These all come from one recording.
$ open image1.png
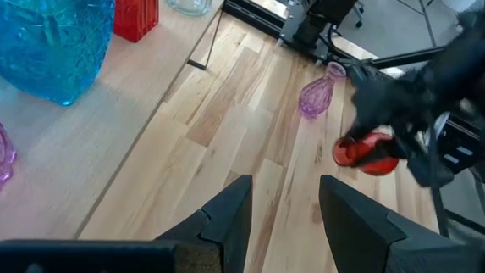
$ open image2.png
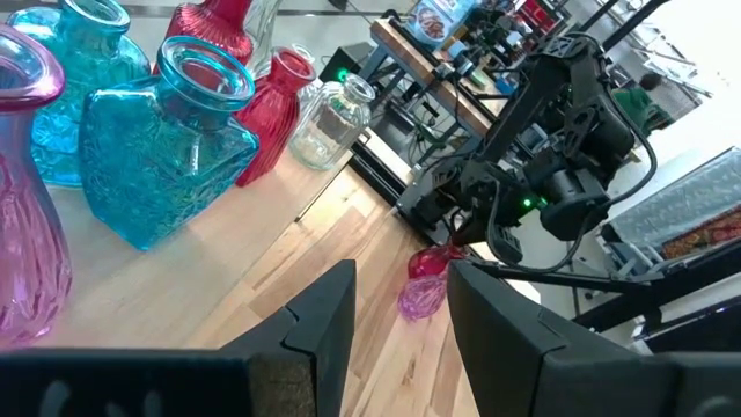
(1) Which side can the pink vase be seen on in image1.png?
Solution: Right.
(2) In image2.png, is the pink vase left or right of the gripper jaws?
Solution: Left.
